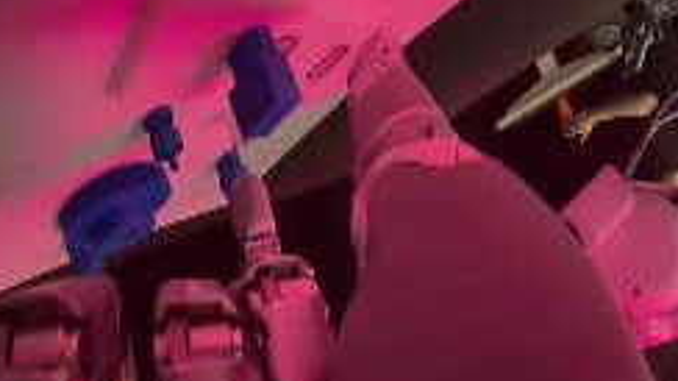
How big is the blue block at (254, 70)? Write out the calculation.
Actual span: about 3.2 cm
Opposite edges: (241, 34), (276, 128)
Span in pixels = sqrt((276 - 241)^2 + (128 - 34)^2) = 100 px
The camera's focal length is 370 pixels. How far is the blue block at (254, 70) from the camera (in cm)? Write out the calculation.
Depth = focal length * actual span / span in pixels = 370 * 3.2 / 100 = 11.8 cm
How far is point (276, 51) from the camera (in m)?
0.12
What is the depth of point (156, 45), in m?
0.10
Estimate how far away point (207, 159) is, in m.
0.22
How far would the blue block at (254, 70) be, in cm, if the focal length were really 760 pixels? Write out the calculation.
Depth = focal length * actual span / span in pixels = 760 * 3.2 / 100 = 24.3 cm
